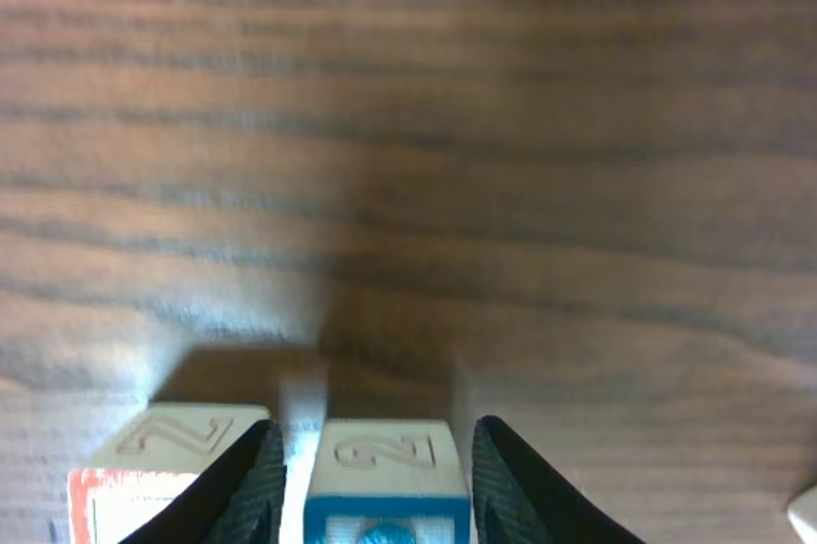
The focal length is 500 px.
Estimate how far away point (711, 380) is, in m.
0.11
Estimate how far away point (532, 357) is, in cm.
11.4
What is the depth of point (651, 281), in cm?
11.1
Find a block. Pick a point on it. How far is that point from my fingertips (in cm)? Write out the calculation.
Where the fingertips would meet: pixel (370, 457), depth ≈ 9.5 cm
Block: pixel (387, 504), depth ≈ 8.4 cm
Forward = object depth - fingertip depth = 8.4 - 9.5 = -1.1 cm
Right of the fingertips ≈ 0.3 cm
Down from the fingertips ≈ 0.4 cm
Straight-line distance = sqrt(forward^2 + right^2 + down^2) = sqrt((-1.1)^2 + 0.3^2 + 0.4^2) = 1.2 cm
